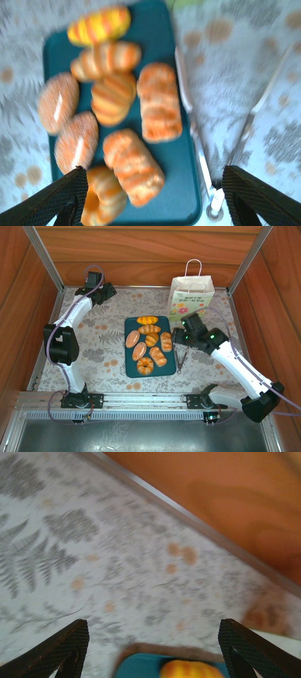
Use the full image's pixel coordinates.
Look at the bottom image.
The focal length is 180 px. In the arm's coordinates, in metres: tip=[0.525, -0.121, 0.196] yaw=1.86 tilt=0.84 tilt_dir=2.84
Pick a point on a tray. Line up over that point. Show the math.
Tray: at (136, 666)
Going straight down, the gripper lands at: (81, 613)
Offset right in the picture ≈ 0.083 m
Offset up in the picture ≈ -0.081 m
Picture right, in the arm's axes = (cos(yaw), sin(yaw)) = (cos(1.86), sin(1.86)) = (-0.285, 0.958)
Picture up, in the arm's axes = (-sin(yaw), cos(yaw)) = (-0.958, -0.285)
Move = offset right × picture right + offset up × picture up = 0.083 × (-0.285, 0.958) + (-0.081) × (-0.958, -0.285) = (0.054, 0.103) m
Goal = tip + move = (0.525, -0.121) + (0.054, 0.103) = (0.579, -0.018) m
Distance to move = √(0.054² + 0.103²) = 0.116 m
Already lined up (within 0.02 m)? 0.116 ≥ 0.02, so no
